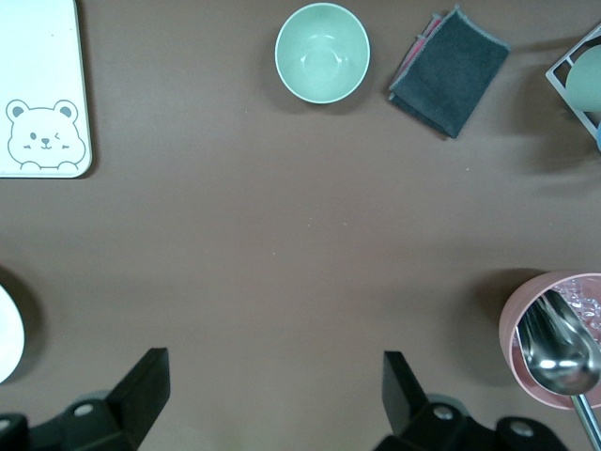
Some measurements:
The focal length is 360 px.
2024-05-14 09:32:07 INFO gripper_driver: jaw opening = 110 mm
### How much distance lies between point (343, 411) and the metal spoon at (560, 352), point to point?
~34 cm

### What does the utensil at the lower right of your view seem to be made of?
Shiny metal

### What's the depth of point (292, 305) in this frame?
~57 cm

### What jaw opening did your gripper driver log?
The logged jaw opening was 110 mm.

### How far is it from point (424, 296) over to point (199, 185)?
~38 cm

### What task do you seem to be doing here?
Possibly handling or tidying kitchen items

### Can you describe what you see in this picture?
Your two black gripper jaws are over a grayish-brown surface holding a green bowl, folded dark cloths, a white board with a bear drawing, a pink container with a spoon, and a few partly visible items at the edges.

